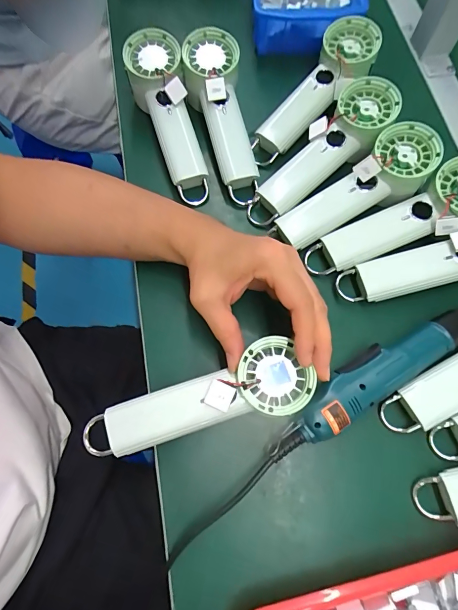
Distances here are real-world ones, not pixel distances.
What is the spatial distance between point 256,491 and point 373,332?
193mm

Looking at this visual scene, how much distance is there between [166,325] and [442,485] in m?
0.28

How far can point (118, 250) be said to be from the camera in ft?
1.13

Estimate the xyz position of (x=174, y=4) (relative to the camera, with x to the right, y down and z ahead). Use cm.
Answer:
(-7.9, -43.5, 50.8)

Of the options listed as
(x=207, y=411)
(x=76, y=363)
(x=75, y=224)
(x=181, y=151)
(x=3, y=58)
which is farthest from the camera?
(x=3, y=58)

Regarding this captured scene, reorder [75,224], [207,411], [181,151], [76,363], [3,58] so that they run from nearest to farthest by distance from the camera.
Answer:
[207,411]
[75,224]
[181,151]
[76,363]
[3,58]

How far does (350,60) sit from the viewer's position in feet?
1.30

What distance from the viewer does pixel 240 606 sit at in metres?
0.28

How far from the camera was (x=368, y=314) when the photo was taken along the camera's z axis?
364 mm

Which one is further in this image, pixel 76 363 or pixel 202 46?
pixel 76 363

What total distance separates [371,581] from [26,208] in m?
0.44

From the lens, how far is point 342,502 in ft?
1.00

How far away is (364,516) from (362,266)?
22.8 centimetres

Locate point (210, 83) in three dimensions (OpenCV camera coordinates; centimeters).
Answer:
(-1.9, -23.8, 37.6)

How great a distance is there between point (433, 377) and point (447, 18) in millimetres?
407

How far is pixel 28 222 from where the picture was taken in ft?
1.14

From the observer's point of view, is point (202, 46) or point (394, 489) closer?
point (394, 489)

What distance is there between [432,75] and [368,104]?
0.16m

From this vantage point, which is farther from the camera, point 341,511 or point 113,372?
point 113,372

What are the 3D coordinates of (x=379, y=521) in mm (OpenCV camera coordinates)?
(129, 185, 300)

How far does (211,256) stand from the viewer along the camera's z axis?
0.953 feet

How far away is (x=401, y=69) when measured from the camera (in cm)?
44.8

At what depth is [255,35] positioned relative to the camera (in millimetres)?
437
